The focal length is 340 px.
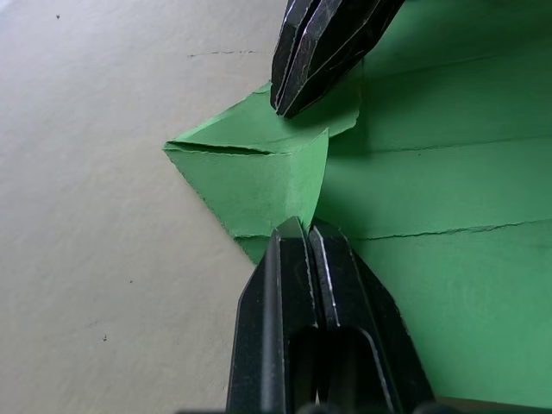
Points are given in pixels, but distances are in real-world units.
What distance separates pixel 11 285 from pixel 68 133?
7.3 centimetres

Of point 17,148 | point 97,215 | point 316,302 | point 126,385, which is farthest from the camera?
point 17,148

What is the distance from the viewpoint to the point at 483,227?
0.095 meters

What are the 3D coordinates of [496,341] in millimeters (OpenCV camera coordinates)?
(54, 33, 83)

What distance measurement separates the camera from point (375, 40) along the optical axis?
4.40 inches

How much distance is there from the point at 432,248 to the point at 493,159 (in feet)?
0.119

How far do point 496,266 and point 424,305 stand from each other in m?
0.022

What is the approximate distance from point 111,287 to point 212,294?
0.039 m

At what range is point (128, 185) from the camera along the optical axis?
13.9 cm

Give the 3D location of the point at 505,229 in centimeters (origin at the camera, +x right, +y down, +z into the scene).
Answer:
(6.4, 0.7, 9.4)

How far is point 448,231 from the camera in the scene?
97 millimetres

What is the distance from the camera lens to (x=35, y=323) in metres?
0.120

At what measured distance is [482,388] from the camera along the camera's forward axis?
7.9cm

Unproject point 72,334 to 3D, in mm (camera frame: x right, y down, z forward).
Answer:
(-70, 44, 116)

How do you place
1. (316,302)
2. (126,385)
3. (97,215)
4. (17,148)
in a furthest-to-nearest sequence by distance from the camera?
(17,148) > (97,215) > (126,385) > (316,302)

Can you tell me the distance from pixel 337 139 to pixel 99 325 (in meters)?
0.105

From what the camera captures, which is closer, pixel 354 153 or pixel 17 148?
pixel 354 153

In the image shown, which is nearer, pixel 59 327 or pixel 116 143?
pixel 59 327

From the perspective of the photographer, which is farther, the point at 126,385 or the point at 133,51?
the point at 133,51

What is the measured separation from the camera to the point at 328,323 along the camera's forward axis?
0.199 feet

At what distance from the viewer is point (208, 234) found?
119 millimetres

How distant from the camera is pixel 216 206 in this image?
0.397 feet

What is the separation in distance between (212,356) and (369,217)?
0.211 feet
